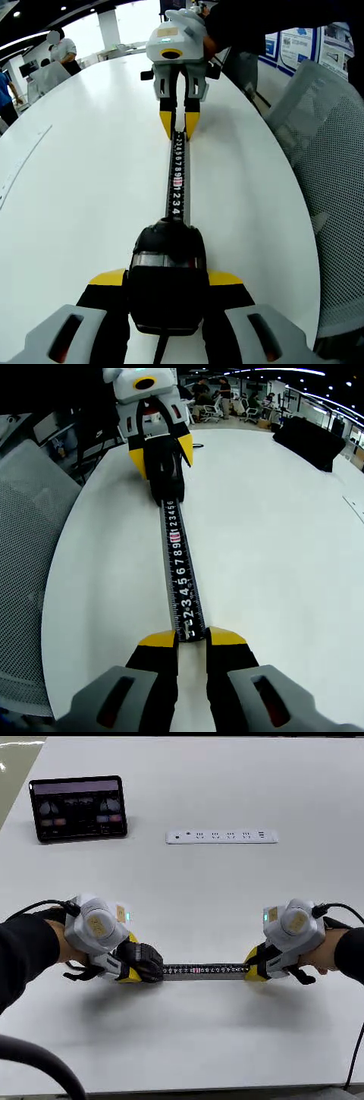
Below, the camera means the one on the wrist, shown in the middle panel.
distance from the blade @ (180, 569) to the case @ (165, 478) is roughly 11.3 cm
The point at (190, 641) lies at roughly 10.9 cm from the camera.
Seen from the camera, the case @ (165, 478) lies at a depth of 18.2 cm.
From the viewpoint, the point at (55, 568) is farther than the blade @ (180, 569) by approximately 3.2 cm.
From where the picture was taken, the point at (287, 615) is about 11.8 cm away.
